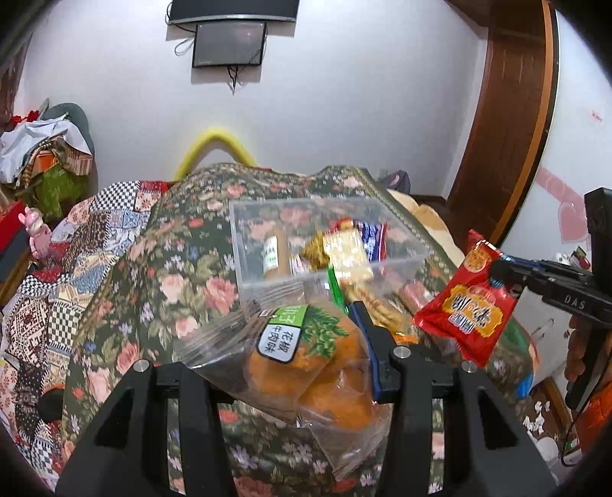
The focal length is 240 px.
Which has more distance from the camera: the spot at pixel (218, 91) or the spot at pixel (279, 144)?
The spot at pixel (279, 144)

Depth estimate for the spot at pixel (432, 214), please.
Approx. 559 mm

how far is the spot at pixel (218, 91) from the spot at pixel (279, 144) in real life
Approx. 544 mm

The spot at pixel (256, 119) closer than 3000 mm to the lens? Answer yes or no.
Yes

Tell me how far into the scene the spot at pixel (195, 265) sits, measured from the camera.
Approx. 320 mm

